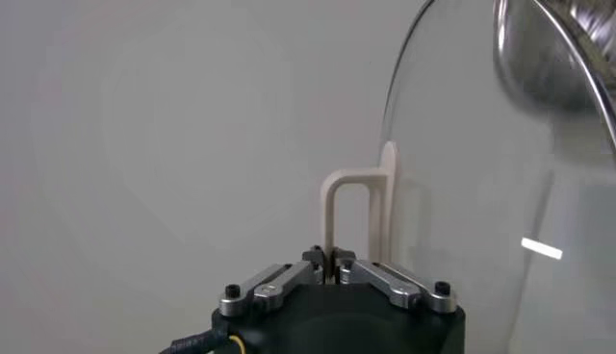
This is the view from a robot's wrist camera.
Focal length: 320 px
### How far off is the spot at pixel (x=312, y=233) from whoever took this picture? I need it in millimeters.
546

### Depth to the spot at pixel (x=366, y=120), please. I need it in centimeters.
50.8

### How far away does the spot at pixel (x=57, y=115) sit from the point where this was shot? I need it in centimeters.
56.4

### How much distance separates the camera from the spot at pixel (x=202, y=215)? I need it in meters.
0.561

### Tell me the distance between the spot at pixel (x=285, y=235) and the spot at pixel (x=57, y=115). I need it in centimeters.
46.4

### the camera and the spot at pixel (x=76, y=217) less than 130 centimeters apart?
yes

